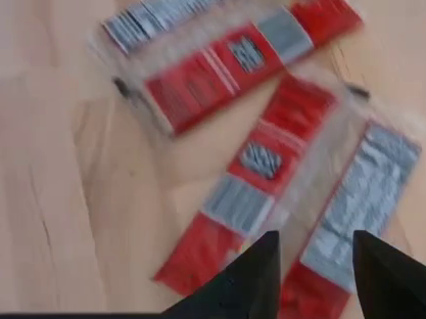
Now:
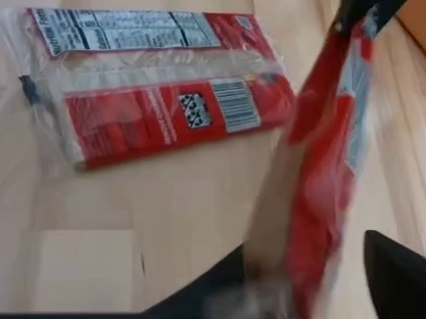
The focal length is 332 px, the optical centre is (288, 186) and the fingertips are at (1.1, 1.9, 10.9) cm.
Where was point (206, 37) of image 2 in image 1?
out of view
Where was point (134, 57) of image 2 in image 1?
[185, 29]
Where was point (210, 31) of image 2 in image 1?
out of view
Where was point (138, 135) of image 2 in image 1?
[206, 94]
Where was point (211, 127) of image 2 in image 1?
[267, 65]
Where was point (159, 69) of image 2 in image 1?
[206, 29]
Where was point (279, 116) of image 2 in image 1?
[331, 29]
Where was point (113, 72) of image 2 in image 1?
[173, 47]
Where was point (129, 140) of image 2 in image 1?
[200, 100]
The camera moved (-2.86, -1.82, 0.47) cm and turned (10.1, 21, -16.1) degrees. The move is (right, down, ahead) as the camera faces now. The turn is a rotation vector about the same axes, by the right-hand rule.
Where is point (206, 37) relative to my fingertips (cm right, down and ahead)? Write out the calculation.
Match in image 1: out of view, so can't triangulate
Depth ≈ 24.0 cm
Right of the camera = (x - centre x) × depth / focal length = (206 - 288) × 24.0 / 332 = -5.9 cm
Down from the camera = (y - centre y) × depth / focal length = (37 - 186) × 24.0 / 332 = -10.8 cm
From the fingertips = (right, down, depth) - fingertips = (-5.9, -10.8, 24.0) - (1.1, 1.9, 10.9) = (-7.0, -12.7, 13.1) cm
Would the fingertips close on that exact spot? no
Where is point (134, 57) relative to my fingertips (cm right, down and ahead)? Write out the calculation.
Match in image 1: (185, 29)
Lens distortion: small
With the camera's turn undone = (185, 29) rotated by (-10.1, -21, 16.1) degrees = (93, 34)
Shift in x = 93 - 134 = -41 px
Pixels from centre = 93 - 288 = -195 px
Depth = (focal length × move right - pixels from centre × move ahead) / shift = (332 × (-2.86) - (-195) × 0.47) / (-41) = (-949.52 - (-91.65)) / (-41) = -857.87 / (-41) = 20.9 cm
Right of the camera = (x - centre x) × depth / focal length = (134 - 288) × 20.9 / 332 = -9.7 cm
Down from the camera = (y - centre y) × depth / focal length = (57 - 186) × 20.9 / 332 = -8.1 cm
From the fingertips = (right, down, depth) - fingertips = (-9.7, -8.1, 20.9) - (1.1, 1.9, 10.9) = (-10.8, -10.0, 10.0) cm
Would the fingertips close on that exact spot? no
